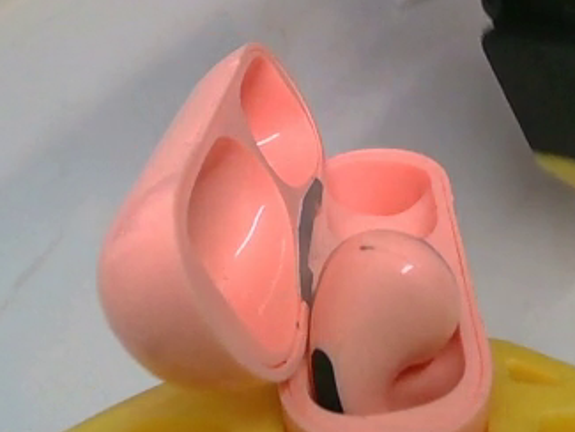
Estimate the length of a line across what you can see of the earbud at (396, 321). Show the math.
Actual size ≈ 1.5 cm
Edge pixels: (309, 326), (459, 318)
Size in the image = √((459 − 309)² + (326 − 318)²) = 150 px
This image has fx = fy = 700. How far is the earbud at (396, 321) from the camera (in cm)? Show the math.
Distance from the camera = focal length × actual size ÷ size in the image = 700 × 1.5 ÷ 150 = 7.0 cm
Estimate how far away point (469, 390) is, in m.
0.067
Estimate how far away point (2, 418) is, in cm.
23.1
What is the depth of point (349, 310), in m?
0.070
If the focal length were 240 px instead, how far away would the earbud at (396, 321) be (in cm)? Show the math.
Distance from the camera = focal length × actual size ÷ size in the image = 240 × 1.5 ÷ 150 = 2.4 cm
